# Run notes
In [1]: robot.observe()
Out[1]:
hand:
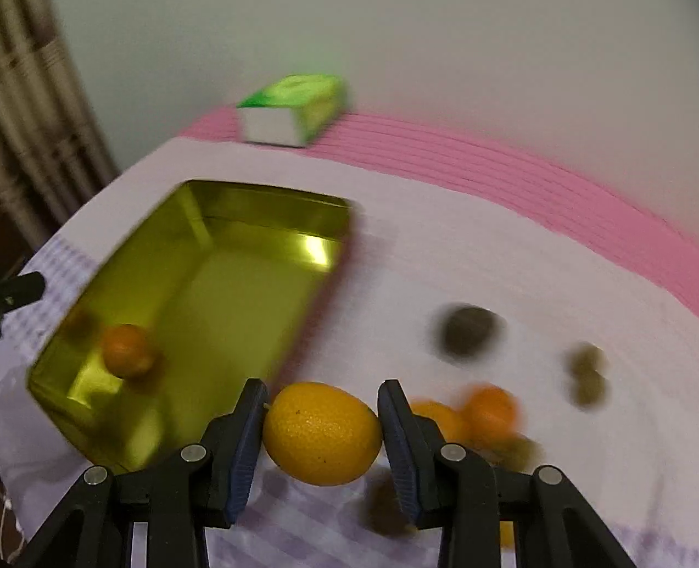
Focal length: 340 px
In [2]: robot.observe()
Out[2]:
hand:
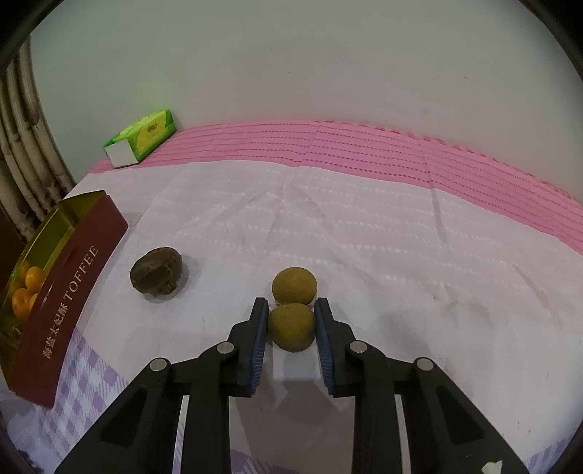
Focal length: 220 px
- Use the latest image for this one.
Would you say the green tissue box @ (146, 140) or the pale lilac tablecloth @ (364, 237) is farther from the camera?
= green tissue box
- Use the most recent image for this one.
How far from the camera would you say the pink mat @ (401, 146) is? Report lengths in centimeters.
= 25.1
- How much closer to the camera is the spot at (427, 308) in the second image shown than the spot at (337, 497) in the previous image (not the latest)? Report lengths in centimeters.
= 4.7
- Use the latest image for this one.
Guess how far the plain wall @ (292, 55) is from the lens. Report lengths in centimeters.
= 24.2
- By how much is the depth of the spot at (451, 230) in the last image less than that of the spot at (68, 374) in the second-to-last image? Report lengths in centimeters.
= 4.2
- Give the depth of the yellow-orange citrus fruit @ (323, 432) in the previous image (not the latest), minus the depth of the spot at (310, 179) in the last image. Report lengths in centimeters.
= -11.9
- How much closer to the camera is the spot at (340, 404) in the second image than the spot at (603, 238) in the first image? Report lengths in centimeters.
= 20.2
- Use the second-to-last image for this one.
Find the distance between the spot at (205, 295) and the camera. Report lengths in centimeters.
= 25.7
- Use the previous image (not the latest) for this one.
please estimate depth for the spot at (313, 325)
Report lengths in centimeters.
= 22.4
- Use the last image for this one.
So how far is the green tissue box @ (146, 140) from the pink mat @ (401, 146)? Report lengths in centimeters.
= 43.1
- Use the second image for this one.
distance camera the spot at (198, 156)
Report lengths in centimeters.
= 28.2
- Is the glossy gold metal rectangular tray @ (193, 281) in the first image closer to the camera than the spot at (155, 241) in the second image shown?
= no
